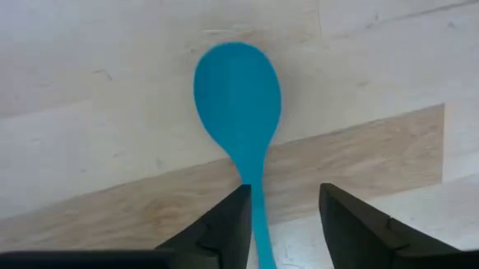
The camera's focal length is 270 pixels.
Considering only the image's vertical axis, the way the blue spoon located at x=236, y=87 lies from the handle located at x=260, y=227 is up.
Compared with the blue spoon located at x=236, y=87, the jaws are further to the right in the image.
From the handle located at x=260, y=227, the jaws are off to the right as seen in the photo.
